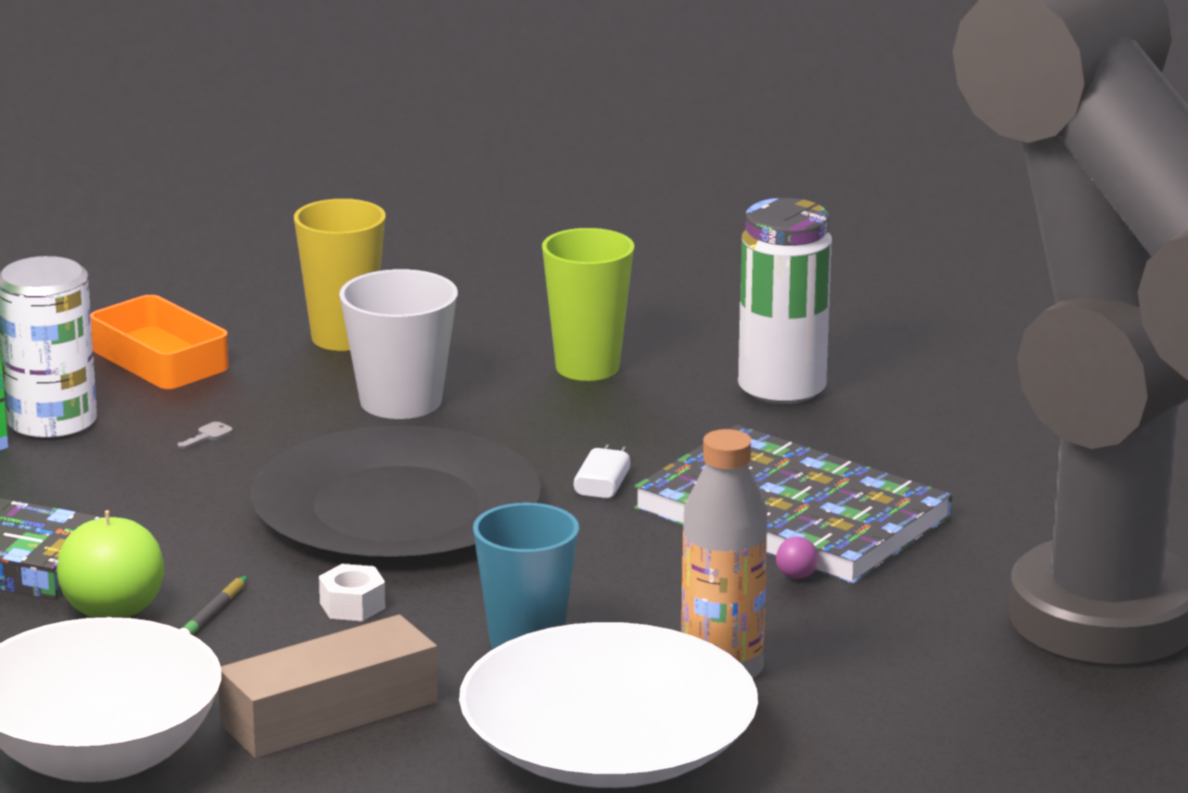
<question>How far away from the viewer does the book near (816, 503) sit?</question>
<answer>2.39 m</answer>
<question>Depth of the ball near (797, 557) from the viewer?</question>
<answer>2.31 m</answer>
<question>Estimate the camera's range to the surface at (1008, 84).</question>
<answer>2.11 m</answer>
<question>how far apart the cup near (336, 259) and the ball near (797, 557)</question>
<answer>0.51 m</answer>
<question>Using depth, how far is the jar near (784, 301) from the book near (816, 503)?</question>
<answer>0.21 m</answer>
